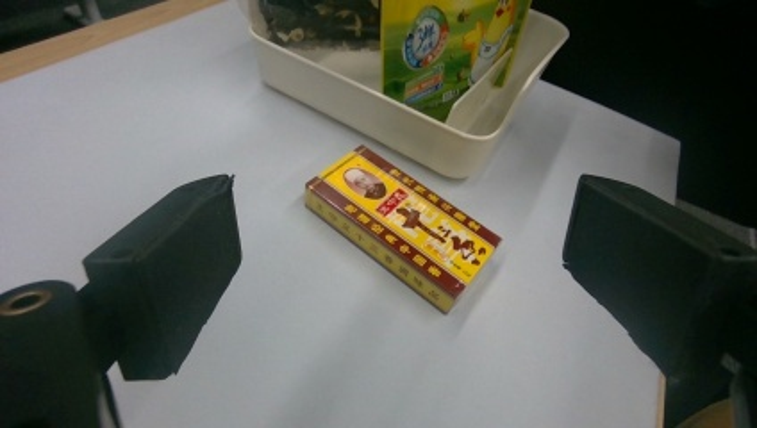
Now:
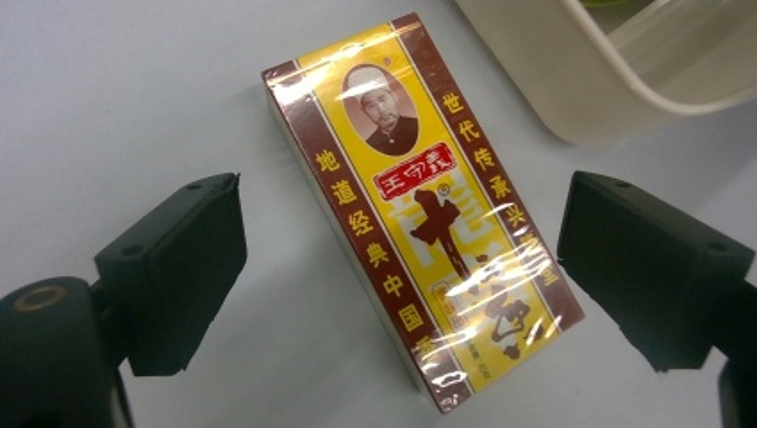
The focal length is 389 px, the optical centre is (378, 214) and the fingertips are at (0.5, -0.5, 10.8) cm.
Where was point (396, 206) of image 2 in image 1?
[390, 217]
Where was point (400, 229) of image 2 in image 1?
[396, 225]
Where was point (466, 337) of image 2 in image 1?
[449, 260]
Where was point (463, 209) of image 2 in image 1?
[421, 210]
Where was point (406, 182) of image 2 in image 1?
[390, 207]
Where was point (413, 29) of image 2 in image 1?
[364, 150]
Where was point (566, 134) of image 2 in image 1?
[455, 174]
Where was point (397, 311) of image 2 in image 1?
[411, 259]
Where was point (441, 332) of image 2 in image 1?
[437, 262]
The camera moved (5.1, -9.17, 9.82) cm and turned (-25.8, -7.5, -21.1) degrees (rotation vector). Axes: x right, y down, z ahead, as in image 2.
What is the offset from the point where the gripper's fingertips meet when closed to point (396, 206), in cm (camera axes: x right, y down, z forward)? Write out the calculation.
Match in image 1: (390, 217)
Lens distortion: small
Without the rotation = (390, 217) rotated by (25.8, 7.5, 21.1) degrees = (478, 48)
Parallax in y = 48 - 206 = -158 px
Pixels from centre = 48 - 214 = -166 px
Depth = (focal length · move down - pixels from centre · move ahead) / parallax = (389 · (-9.17) - (-166) · 9.82) / (-158) = (-3567.13 - (-1630.12)) / (-158) = -1937.01 / (-158) = 12.3 cm
Right of the camera = (x - centre x) · depth / focal length = (396 - 378) · 12.3 / 389 = 0.6 cm
Down from the camera = (y - centre y) · depth / focal length = (206 - 214) · 12.3 / 389 = -0.3 cm
Offset = (right, down, depth) - fingertips = (0.6, -0.3, 12.3) - (0.5, -0.5, 10.8) = (0.1, 0.2, 1.5) cm
Between the fingers? maybe
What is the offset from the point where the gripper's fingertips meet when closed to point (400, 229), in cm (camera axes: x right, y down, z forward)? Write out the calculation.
Match in image 1: (396, 225)
Lens distortion: small
Without the rotation = (396, 225) rotated by (25.8, 7.5, 21.1) degrees = (480, 59)
Parallax in y = 59 - 229 = -170 px
Pixels from centre = 59 - 214 = -155 px
Depth = (focal length · move down - pixels from centre · move ahead) / parallax = (389 · (-9.17) - (-155) · 9.82) / (-170) = (-3567.13 - (-1522.1)) / (-170) = -2045.03 / (-170) = 12.0 cm
Right of the camera = (x - centre x) · depth / focal length = (400 - 378) · 12.0 / 389 = 0.7 cm
Down from the camera = (y - centre y) · depth / focal length = (229 - 214) · 12.0 / 389 = 0.5 cm
Offset = (right, down, depth) - fingertips = (0.7, 0.5, 12.0) - (0.5, -0.5, 10.8) = (0.2, 1.0, 1.2) cm
Between the fingers? maybe
